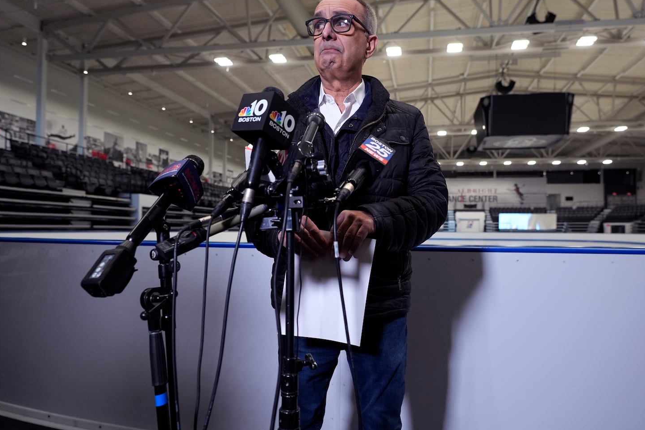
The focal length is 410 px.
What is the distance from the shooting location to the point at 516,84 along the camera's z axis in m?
12.6

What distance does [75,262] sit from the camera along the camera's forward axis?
6.32 feet

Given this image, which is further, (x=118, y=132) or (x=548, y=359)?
(x=118, y=132)

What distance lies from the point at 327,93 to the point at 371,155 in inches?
13.8

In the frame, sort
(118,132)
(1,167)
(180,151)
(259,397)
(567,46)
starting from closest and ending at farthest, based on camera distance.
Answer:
1. (259,397)
2. (1,167)
3. (567,46)
4. (118,132)
5. (180,151)

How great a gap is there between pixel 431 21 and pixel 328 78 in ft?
28.6

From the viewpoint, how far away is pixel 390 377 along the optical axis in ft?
3.12

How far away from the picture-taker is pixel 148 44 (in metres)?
9.11

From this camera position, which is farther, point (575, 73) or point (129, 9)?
point (575, 73)

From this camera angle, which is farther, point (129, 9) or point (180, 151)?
point (180, 151)

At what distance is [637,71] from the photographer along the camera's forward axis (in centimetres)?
1027

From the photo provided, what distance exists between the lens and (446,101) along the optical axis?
1386 cm

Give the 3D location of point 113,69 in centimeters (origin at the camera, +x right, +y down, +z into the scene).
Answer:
(-499, -347, 984)

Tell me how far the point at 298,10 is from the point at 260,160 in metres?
6.84

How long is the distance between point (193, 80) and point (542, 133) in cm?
902

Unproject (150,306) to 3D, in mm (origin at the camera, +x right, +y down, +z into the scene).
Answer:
(-286, 152, 687)

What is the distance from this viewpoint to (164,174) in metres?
0.71

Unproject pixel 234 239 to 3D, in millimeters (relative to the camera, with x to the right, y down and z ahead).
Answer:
(-443, 124, 2070)

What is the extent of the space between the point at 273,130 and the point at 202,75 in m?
11.6

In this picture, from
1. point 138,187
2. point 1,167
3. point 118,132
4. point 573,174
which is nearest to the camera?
point 1,167

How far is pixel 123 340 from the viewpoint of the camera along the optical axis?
1862mm

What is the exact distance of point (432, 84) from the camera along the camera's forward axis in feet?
38.9

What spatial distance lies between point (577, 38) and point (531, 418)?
881 centimetres
